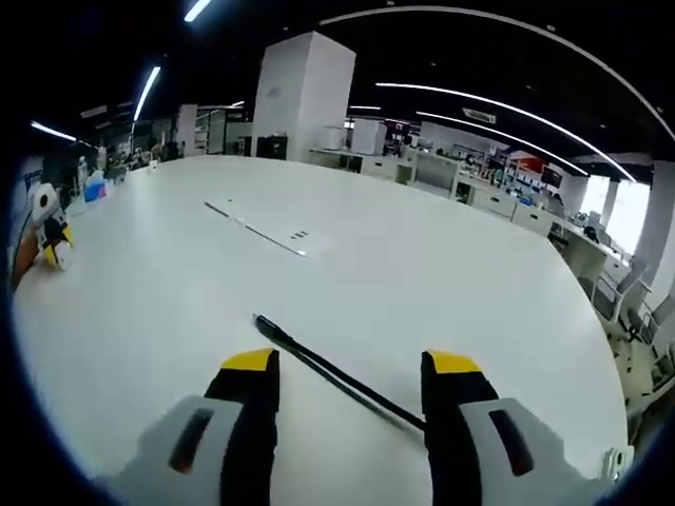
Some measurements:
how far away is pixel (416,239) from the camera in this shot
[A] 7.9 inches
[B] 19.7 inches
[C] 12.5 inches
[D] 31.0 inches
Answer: C
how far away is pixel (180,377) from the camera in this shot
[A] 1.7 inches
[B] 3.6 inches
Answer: B
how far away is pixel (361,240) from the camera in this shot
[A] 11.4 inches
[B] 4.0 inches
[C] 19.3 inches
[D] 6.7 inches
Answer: A
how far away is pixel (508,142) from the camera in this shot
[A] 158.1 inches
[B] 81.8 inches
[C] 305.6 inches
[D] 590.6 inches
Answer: A
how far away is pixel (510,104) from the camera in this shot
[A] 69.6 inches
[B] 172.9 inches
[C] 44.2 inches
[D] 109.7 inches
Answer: D
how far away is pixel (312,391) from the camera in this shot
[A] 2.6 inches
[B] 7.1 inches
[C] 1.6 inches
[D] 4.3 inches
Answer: D
